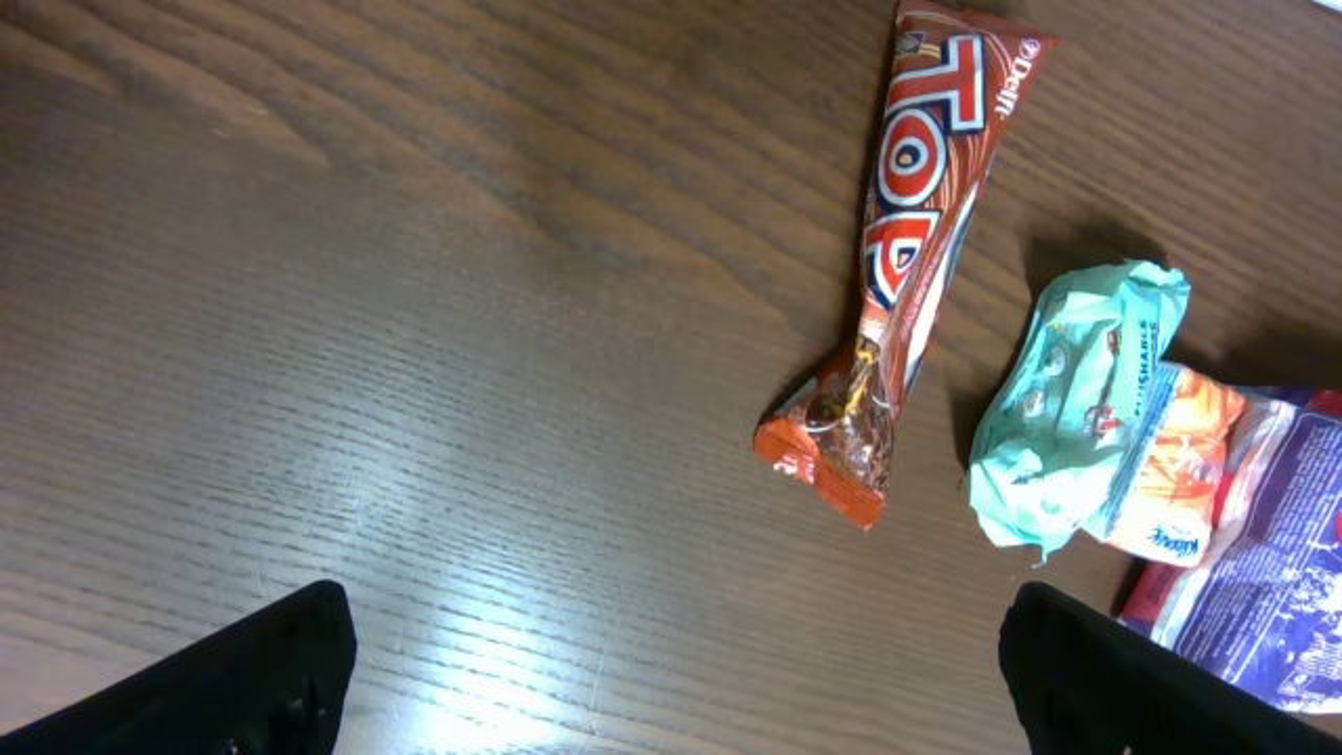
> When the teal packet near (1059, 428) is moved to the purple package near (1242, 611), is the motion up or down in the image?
down
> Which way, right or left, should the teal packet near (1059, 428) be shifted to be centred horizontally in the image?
left
